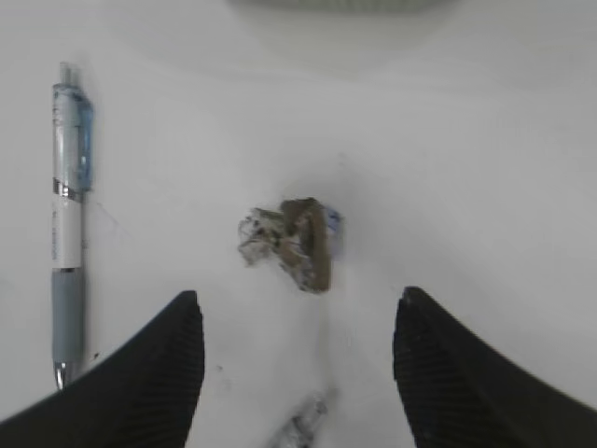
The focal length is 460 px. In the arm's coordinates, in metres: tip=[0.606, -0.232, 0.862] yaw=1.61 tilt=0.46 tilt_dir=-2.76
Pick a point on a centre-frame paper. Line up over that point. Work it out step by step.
Centre-frame paper: pixel (297, 241)
Where the gripper would land: (315, 273)
Offset right in the image ≈ -0.007 m
Offset up in the image ≈ 0.012 m
Image right, in the arm's axes = (cos(yaw), sin(yaw)) = (cos(1.61), sin(1.61)) = (-0.039, 0.999)
Image up, in the arm's axes = (-sin(yaw), cos(yaw)) = (-0.999, -0.039)
Move = offset right × image right + offset up × image up = -0.007 × (-0.039, 0.999) + 0.012 × (-0.999, -0.039) = (-0.012, -0.007) m
Goal = tip + move = (0.606, -0.232) + (-0.012, -0.007) = (0.594, -0.239) m
Distance to move = √((-0.012)² + (-0.007)²) = 0.014 m
Already lined up (within 0.02 m)? 0.014 < 0.02, so yes
